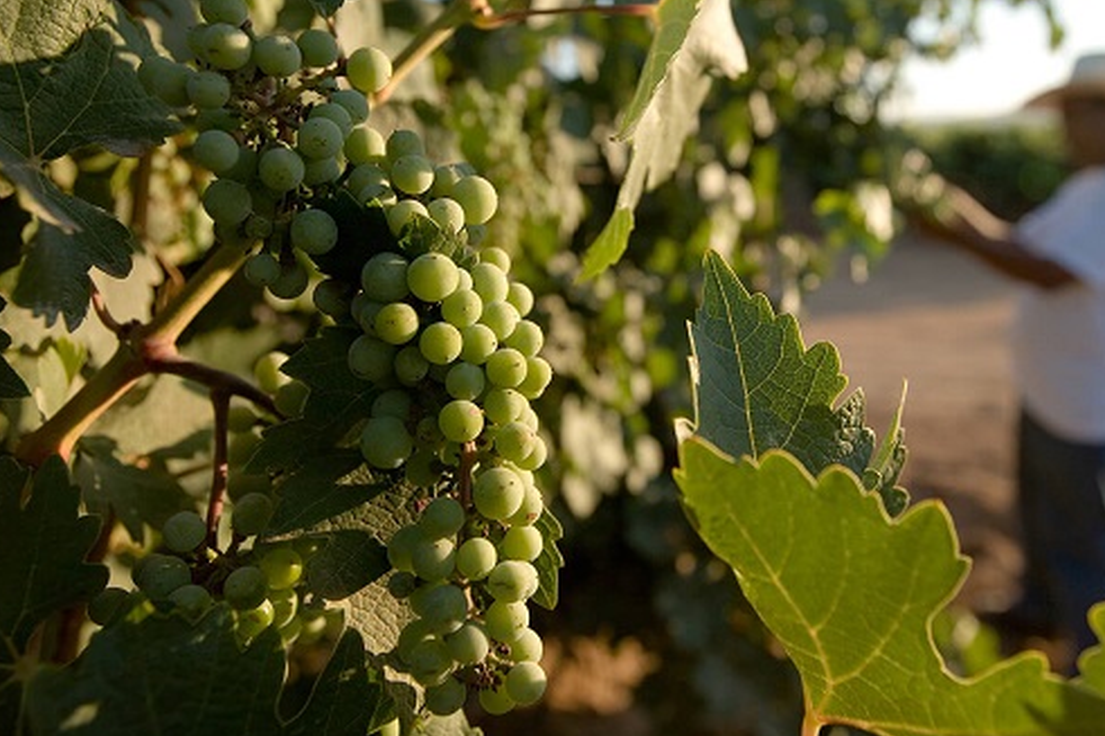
**Give the 3D distance separating the blue jeans located at (1074, 527) and the man located at (1088, 338). In meters, please. Return JSON.**
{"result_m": 0.55}

**How far is the man located at (1088, 338) from where the picture was taken, in meters? Return JSON.**
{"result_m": 4.00}

**So how far away from us is the blue jeans located at (1074, 527) in this picture, in meters? Return JSON.**
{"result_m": 4.12}

